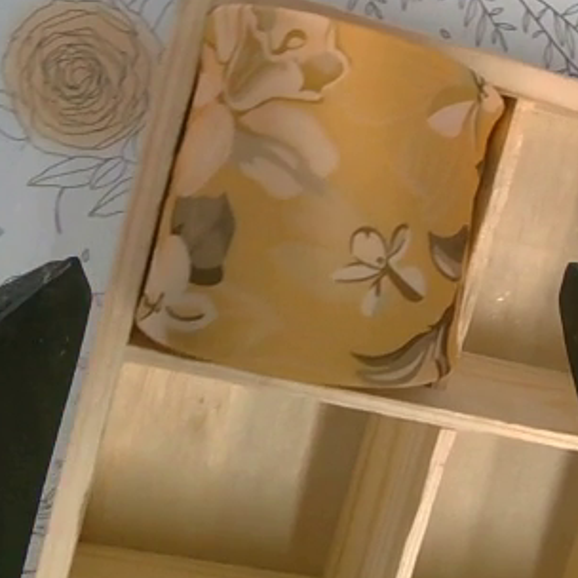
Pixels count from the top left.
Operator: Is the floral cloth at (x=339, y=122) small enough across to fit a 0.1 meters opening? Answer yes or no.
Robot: Yes
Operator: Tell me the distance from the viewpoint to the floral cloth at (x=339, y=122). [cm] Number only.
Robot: 14.7
